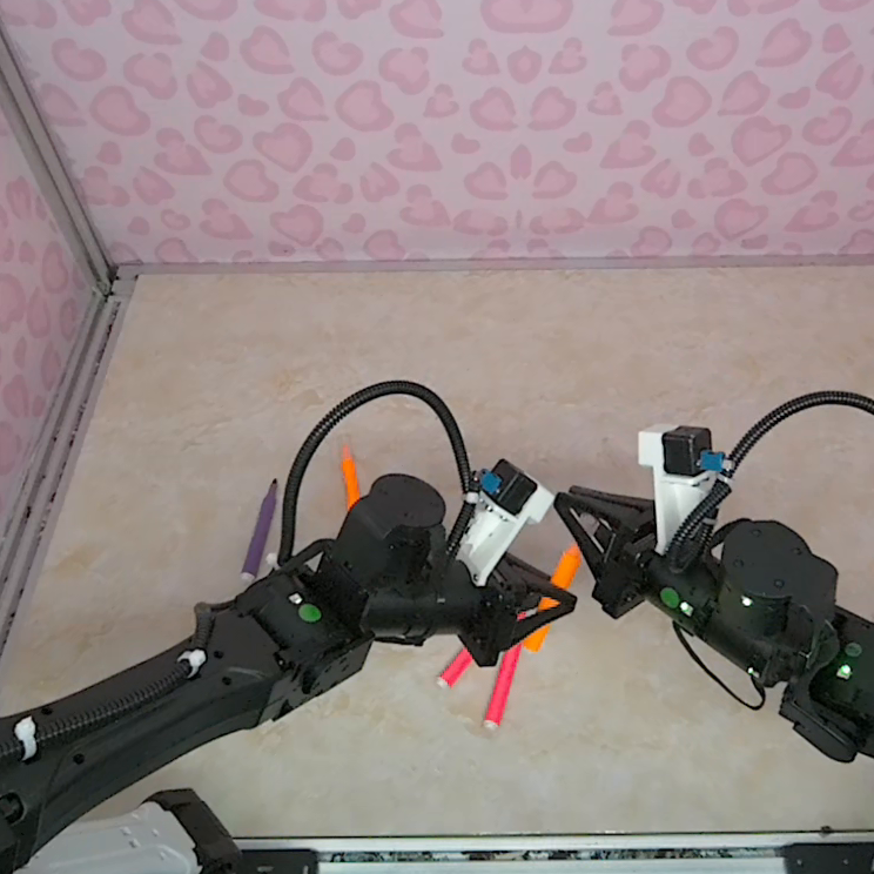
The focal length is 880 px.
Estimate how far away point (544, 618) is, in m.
0.732
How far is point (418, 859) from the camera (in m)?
0.779
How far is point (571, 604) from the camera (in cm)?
74.1
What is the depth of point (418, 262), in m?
1.263
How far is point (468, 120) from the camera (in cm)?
109.4
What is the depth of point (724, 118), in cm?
109.0
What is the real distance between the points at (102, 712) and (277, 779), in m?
0.389
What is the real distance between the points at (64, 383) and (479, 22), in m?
0.714
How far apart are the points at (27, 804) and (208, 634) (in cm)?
14.0
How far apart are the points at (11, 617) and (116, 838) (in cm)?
43.9
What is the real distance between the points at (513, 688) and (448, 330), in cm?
47.0
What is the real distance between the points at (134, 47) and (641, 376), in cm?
72.1
